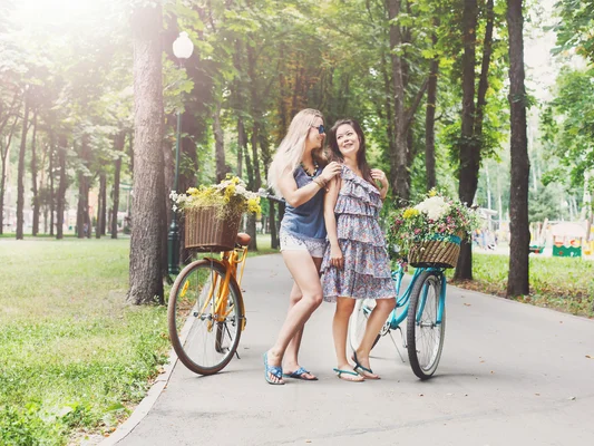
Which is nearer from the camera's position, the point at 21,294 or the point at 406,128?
the point at 21,294

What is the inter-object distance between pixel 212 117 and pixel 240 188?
12524 mm

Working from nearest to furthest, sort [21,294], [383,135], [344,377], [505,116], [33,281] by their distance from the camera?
[344,377] → [21,294] → [33,281] → [505,116] → [383,135]

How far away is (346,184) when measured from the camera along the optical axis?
18.6 ft

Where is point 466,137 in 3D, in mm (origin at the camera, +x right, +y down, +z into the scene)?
(3789, -1907, 16662)

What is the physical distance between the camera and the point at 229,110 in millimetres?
25590

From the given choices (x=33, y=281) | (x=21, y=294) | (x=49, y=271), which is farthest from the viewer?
(x=49, y=271)

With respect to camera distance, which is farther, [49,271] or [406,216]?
[49,271]

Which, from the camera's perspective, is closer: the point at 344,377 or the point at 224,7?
the point at 344,377

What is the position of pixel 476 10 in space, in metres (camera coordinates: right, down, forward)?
(4.07, -4.81, 16.88)

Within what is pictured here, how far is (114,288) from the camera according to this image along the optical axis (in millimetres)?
13742

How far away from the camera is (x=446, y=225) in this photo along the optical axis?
5.88 metres

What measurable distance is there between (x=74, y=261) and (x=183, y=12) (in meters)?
11.9

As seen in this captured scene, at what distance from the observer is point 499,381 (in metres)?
6.08

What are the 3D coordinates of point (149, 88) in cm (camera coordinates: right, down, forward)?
(-214, -196, 1090)

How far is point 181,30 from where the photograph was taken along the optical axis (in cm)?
1515

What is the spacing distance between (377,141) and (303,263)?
24.4 m

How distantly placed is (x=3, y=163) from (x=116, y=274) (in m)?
31.5

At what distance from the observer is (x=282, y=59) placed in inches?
1145

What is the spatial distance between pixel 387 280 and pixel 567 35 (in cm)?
760

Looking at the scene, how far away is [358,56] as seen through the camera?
25.4m

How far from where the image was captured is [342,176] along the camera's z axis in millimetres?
5680

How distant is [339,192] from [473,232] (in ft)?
4.13
